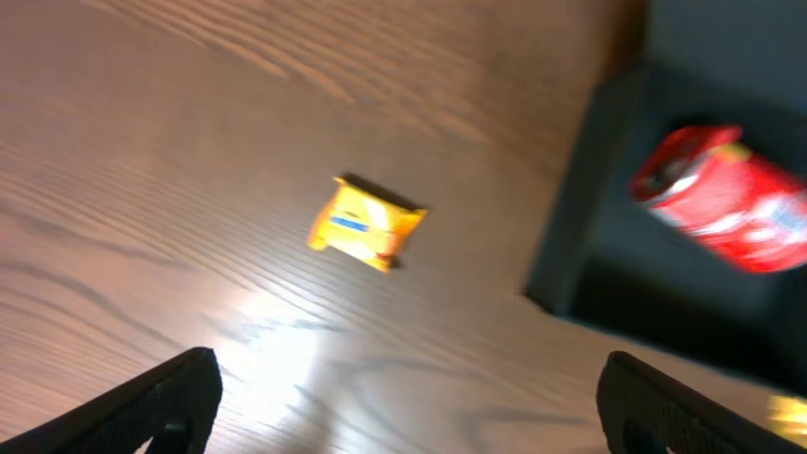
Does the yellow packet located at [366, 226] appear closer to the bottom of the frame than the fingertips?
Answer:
no
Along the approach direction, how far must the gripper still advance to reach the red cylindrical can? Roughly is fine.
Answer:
0.18 meters
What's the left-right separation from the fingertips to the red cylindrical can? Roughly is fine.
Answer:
right: 0.21 meters
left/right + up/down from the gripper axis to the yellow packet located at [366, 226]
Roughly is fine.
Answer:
left: 0.03 meters, down: 0.07 meters
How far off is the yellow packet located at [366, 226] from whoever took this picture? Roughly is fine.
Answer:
0.32 meters
